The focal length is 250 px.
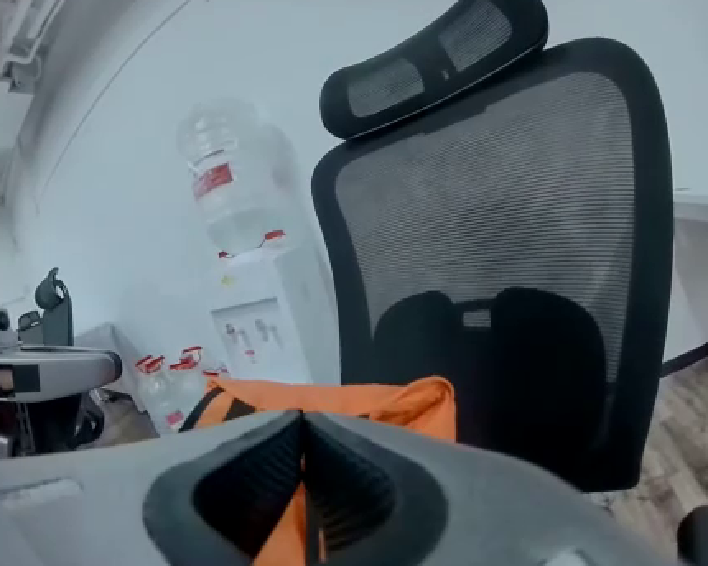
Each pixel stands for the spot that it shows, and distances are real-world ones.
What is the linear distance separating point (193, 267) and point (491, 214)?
3.657ft

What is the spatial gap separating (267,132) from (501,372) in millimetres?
931

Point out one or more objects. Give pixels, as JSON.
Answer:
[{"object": "mesh backrest", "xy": [516, 236]}, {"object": "bag", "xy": [336, 405]}, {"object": "orange strap", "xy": [279, 558]}]

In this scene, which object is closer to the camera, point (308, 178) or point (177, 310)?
point (308, 178)

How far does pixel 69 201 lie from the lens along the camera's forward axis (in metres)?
1.085

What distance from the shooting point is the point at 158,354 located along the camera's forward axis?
3.929ft

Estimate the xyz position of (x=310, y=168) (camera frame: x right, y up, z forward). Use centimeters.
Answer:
(-13.4, 38.3, 78.1)

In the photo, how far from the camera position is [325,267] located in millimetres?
864

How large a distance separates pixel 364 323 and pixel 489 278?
0.686 feet

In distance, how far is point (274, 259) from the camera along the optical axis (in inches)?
22.92

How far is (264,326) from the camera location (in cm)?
63.1

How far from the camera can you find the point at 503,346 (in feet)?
0.972

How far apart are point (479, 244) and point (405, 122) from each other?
22.0cm

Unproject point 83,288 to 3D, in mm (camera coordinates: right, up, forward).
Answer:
(-2170, -40, 1285)

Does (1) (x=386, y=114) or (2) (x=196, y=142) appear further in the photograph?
(2) (x=196, y=142)

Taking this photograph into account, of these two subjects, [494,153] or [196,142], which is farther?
[196,142]

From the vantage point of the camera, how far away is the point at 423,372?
1.167 feet

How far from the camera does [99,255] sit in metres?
1.128
